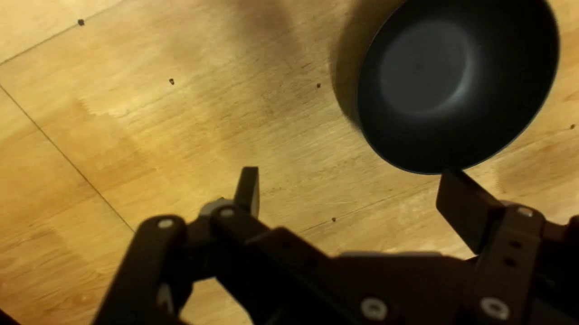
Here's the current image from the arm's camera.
Prompt: How far off is the bowl seen at column 453, row 90 from whoever took this picture (metres)? Return JSON.
Response: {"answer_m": 0.384}

Prompt: Looking from the camera, how much further away is the spot at pixel column 529, row 203 than the spot at pixel column 93, row 114 (metres)? Return JSON.
Response: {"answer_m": 0.090}

Prompt: Need depth of the spot at pixel column 25, row 217 from the camera. I need it in metres. Return JSON.
Response: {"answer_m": 0.421}

Prompt: How far does the spot at pixel column 204, row 170 lie from the point of view of this shot (metres)? Return JSON.
Response: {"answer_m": 0.410}

Prompt: The spot at pixel column 178, row 40 is how far from the camera (metres)? Return JSON.
Response: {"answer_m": 0.346}

Prompt: How far back from the lens is the spot at pixel column 184, row 156 (metres)? Return JSON.
Response: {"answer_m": 0.400}

Prompt: What's the spatial distance between the spot at pixel column 25, row 217 and the spot at pixel column 93, row 114 (metres)? Return JSON.
Response: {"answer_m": 0.176}

